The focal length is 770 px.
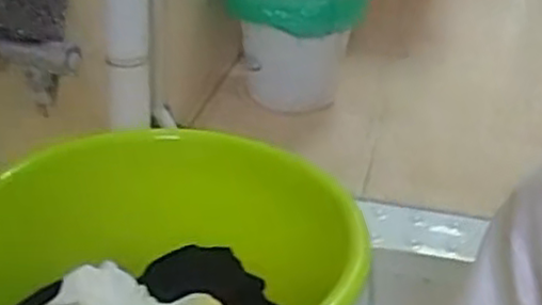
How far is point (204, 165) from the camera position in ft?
2.414

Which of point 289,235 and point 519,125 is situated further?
point 519,125

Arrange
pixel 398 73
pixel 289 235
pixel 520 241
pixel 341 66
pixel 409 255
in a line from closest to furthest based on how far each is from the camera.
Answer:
pixel 520 241
pixel 289 235
pixel 409 255
pixel 341 66
pixel 398 73

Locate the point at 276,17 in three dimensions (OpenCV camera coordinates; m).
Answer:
(0.009, -0.220, 1.256)

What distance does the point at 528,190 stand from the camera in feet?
1.518

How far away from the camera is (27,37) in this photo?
2.349 ft

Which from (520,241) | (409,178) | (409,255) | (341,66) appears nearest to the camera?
(520,241)

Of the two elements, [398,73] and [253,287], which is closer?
[253,287]

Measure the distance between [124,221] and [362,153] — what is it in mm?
714

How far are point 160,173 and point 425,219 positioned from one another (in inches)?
21.36

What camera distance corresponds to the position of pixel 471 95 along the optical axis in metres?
1.655

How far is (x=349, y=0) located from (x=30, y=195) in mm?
827

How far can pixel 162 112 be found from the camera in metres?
1.135

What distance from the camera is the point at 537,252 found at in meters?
0.448

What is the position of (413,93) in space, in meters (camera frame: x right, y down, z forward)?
(0.296, -0.123, 1.589)

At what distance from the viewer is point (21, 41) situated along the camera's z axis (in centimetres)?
71.7

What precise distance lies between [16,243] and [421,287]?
605 millimetres

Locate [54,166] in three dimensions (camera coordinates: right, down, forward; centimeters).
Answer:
(-17.7, 1.1, 65.9)

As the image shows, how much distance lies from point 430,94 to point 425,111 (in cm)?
8.8

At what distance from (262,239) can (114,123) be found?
1.036ft

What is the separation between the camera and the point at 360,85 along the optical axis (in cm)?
148.4

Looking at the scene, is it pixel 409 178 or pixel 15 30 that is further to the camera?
pixel 409 178

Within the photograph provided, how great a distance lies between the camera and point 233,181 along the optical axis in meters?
0.747
